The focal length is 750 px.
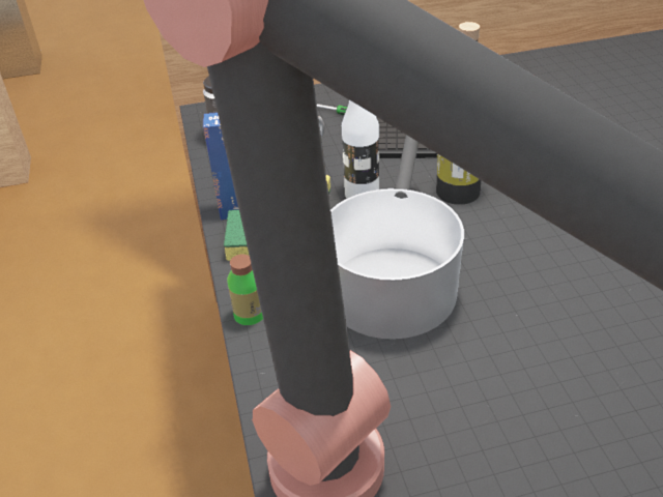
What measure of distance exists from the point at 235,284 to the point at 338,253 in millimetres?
182

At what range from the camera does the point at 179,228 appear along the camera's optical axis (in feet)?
7.634

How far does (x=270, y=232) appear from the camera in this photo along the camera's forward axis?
2.070 ft

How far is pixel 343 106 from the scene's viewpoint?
151.3 centimetres

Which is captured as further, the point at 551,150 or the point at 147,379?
the point at 147,379

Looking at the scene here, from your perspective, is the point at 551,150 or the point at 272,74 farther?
the point at 272,74

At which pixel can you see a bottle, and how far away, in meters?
(243, 291), 1.037 meters

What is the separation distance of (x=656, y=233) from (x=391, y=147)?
0.941 metres

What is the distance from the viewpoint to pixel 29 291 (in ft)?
7.021

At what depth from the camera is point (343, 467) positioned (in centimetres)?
83.2

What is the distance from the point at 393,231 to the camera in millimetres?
1165

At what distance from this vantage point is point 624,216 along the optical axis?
1.552 feet

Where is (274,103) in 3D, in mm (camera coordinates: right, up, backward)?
(-43, 108, -560)

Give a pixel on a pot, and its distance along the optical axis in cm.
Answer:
[398,250], 118.3 cm

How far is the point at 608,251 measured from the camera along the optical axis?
1.630 ft

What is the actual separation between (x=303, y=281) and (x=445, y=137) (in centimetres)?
21.9

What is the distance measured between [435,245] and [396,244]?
69mm

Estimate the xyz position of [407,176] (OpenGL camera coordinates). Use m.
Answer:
(0.115, 0.109, -1.137)
